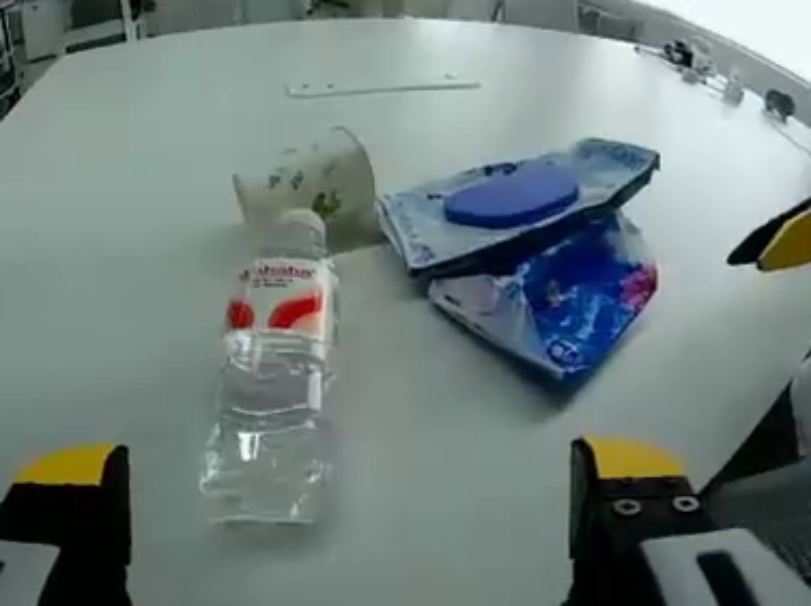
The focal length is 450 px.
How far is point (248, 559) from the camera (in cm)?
15.2
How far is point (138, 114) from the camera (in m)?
0.524
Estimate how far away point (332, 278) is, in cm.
22.1
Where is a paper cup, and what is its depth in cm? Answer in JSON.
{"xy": [323, 177], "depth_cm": 29.1}
